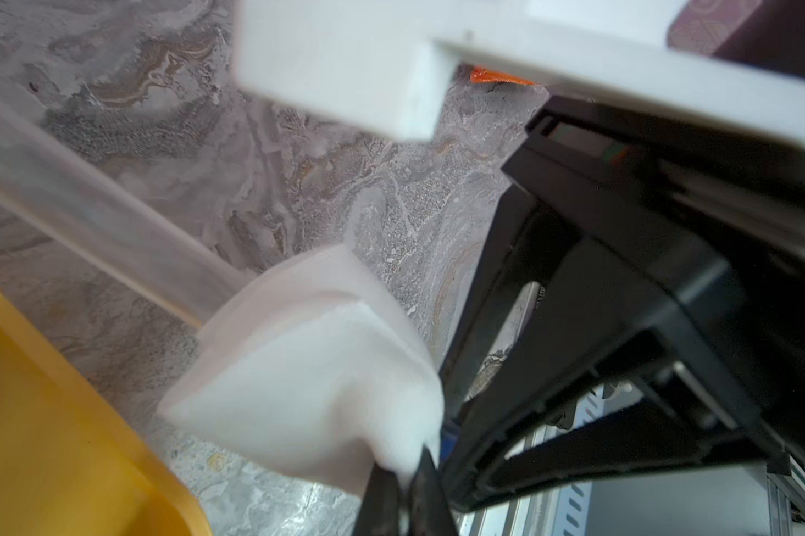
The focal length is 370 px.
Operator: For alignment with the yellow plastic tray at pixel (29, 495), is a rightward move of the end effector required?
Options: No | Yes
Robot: No
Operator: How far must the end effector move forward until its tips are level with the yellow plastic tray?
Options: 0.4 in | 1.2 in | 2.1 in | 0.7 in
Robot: 1.2 in
